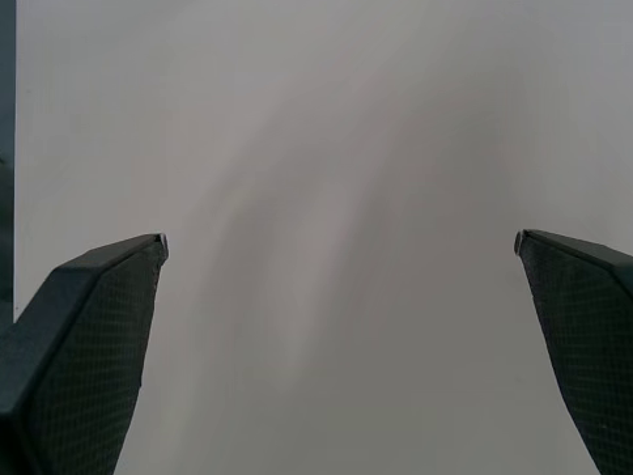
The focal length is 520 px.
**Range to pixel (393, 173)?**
about 0.172 meters

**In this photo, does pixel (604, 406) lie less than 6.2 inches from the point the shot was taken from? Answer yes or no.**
yes

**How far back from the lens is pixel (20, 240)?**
about 0.169 meters

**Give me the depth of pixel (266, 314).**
about 0.150 meters

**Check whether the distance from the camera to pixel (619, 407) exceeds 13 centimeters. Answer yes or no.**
no

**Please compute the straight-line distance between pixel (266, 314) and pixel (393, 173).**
about 0.063 meters

